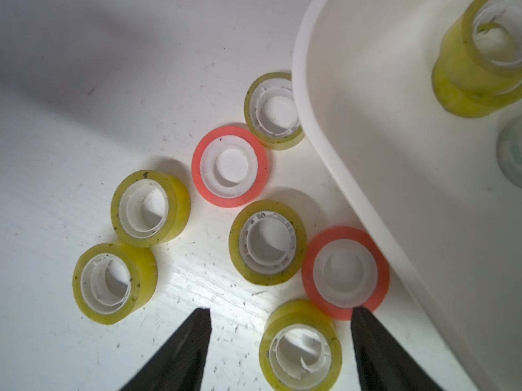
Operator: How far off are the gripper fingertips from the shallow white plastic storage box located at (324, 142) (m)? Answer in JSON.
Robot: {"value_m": 0.071}
